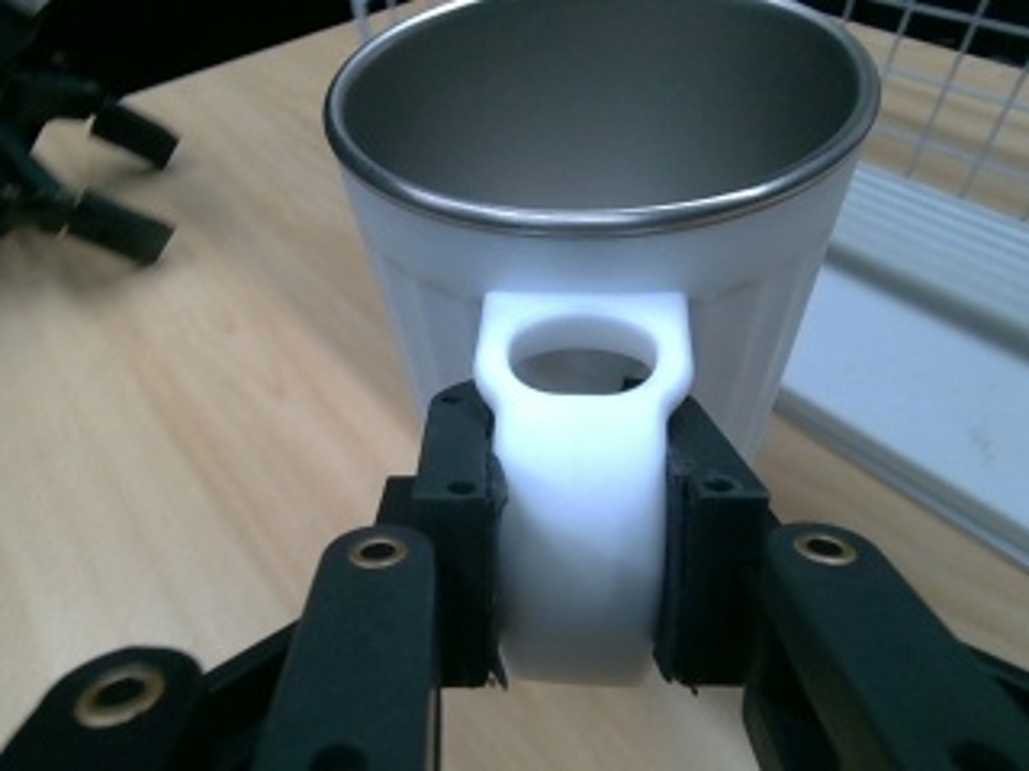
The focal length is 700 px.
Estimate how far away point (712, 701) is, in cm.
18.8
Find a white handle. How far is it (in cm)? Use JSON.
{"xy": [580, 438], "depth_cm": 7.7}
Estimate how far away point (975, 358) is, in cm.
24.5
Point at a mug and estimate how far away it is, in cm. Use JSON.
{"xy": [570, 245], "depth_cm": 8.9}
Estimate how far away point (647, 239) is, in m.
0.088
